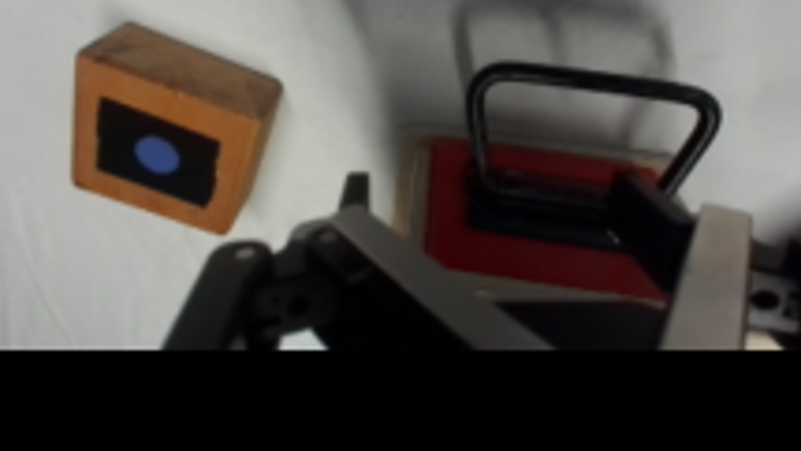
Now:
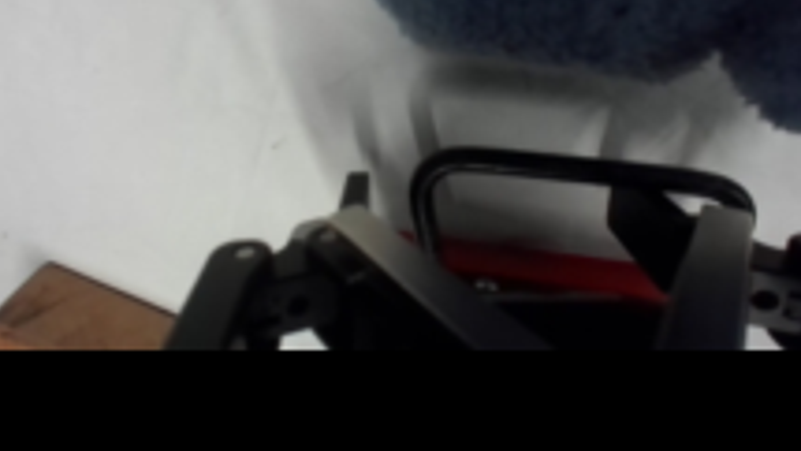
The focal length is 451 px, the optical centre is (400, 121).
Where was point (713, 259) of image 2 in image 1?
on the gripper
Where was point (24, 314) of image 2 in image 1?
[107, 47]
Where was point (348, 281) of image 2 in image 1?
on the gripper
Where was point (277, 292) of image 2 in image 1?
on the gripper
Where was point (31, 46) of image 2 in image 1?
out of view
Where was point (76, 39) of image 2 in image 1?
out of view
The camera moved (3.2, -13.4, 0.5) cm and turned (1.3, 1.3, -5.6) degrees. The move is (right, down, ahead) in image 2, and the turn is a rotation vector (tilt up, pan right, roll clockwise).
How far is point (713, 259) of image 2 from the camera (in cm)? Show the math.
Match in image 1: it moves with the camera, so can't triangulate
Estimated depth ≈ 8.8 cm
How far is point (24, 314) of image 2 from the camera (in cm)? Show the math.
Match in image 1: (107, 47)
Lens distortion: small
With the camera's turn undone = (107, 47) rotated by (-1.3, -1.3, 5.6) degrees = (102, 27)
Shift in y = 27 − 314 = -287 px
Pixels from centre = 27 − 121 = -94 px
Depth = (focal length × move down − pixels from centre × move ahead) / shift = (451 × (-13.4) − (-94) × 0.5) / (-287) = (-6043.4 − (-47)) / (-287) = -5996.4 / (-287) = 20.9 cm
